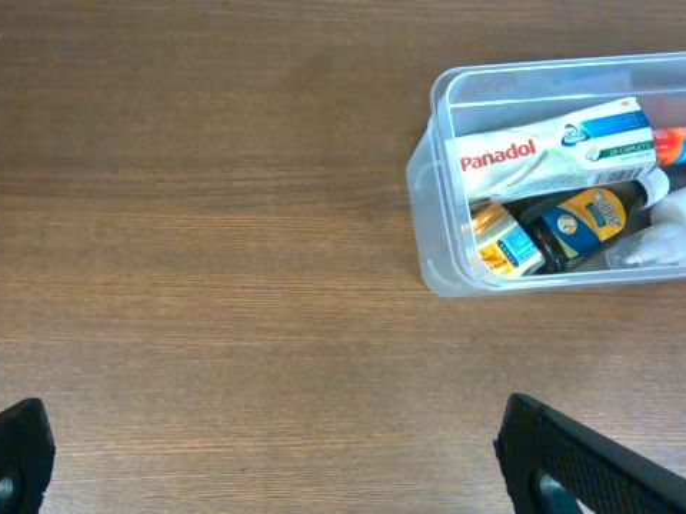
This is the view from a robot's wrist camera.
Prompt: side-to-side offset of the container at column 496, row 97 from fingertips
Roughly is fine.
Response: right by 14 cm

Prompt: In the eye-in-hand camera, how far vertically is the container at column 496, row 97 from the gripper's approach line? Roughly is fine.
Response: up by 3 cm

Prompt: What's the depth to the container at column 496, row 97? Roughly is fine.
Response: roughly 30 cm

